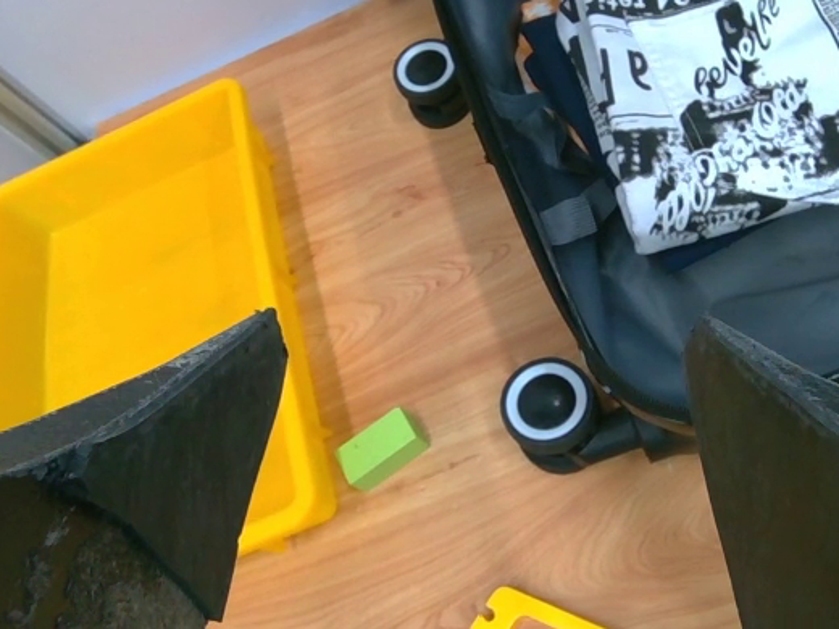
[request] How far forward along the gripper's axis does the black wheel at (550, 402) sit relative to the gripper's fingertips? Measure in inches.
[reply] About 3.7 in, forward only.
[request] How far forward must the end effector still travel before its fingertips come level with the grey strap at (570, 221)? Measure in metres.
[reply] Looks like 0.167 m.
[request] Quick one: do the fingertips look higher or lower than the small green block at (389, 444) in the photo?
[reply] In the photo, the fingertips appear higher than the small green block at (389, 444).
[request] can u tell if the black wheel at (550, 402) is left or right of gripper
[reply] Easy: right.
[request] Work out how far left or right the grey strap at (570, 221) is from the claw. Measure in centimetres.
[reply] For the grey strap at (570, 221): 4.4 cm to the right.
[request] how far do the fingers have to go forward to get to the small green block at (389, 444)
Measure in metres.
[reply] Looks like 0.092 m.
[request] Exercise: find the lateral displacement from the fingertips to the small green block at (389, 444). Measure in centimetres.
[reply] Probably 6.0 cm to the left.
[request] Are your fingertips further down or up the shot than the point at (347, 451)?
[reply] In the shot, the fingertips appear further up.
